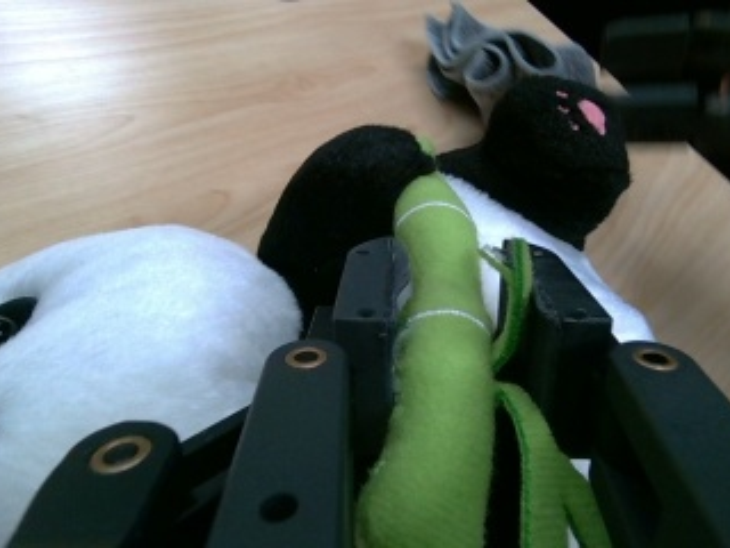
> The spot at (427,67) — depth?
approx. 35.5 centimeters
> Camera distance of the spot at (290,106)?
approx. 29.9 centimeters
> How far apart are the spot at (443,122) and the spot at (290,106) in real space, point to point?
approx. 10.3 centimeters
> Please determine whether the spot at (119,74) is closer to the camera than the spot at (443,122).
yes
> Say the depth of the spot at (398,60).
approx. 35.7 centimeters
> I'm trying to tell which is farther from the camera, the spot at (658,142) or the spot at (37,439).
the spot at (658,142)
> What is the Euclidean distance between the spot at (658,142) and the spot at (398,60)?
approx. 21.0 centimeters
